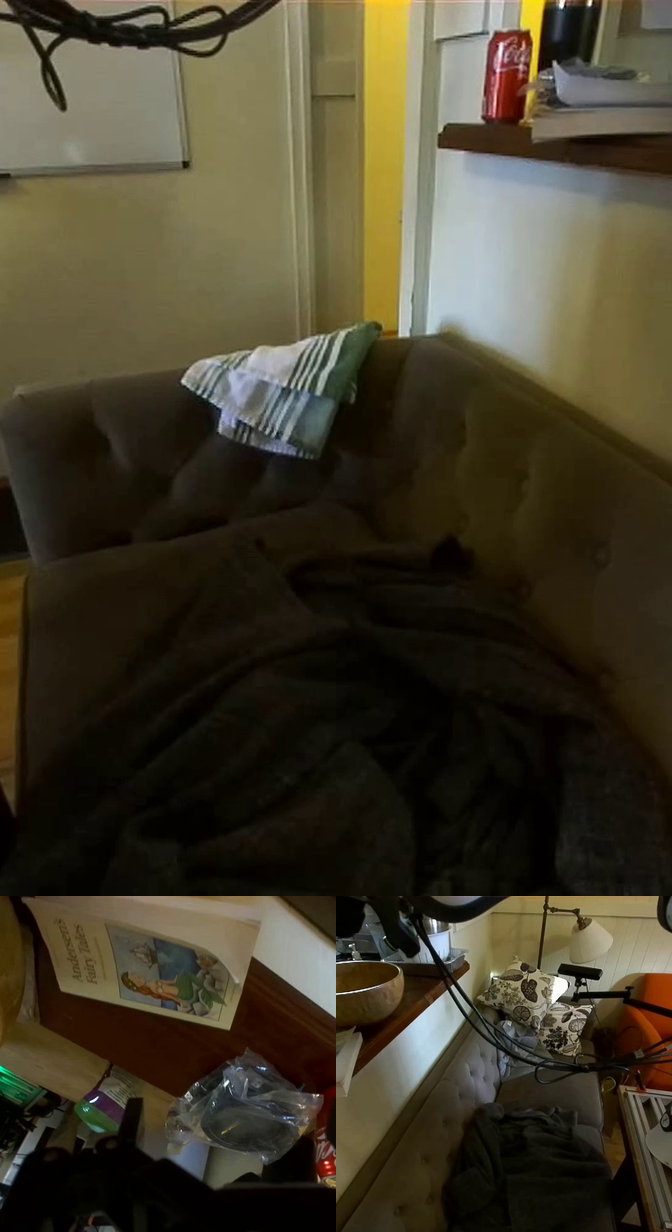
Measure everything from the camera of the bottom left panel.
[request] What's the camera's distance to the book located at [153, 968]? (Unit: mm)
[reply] around 331 millimetres
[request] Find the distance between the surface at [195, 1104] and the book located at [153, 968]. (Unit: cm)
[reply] around 22.0 centimetres
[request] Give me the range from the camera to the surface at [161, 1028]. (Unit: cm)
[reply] around 43.7 centimetres
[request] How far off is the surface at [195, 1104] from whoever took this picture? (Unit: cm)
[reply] around 48.3 centimetres
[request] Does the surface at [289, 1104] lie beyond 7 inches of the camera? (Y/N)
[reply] Y
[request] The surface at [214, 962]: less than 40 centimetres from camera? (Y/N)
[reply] Y
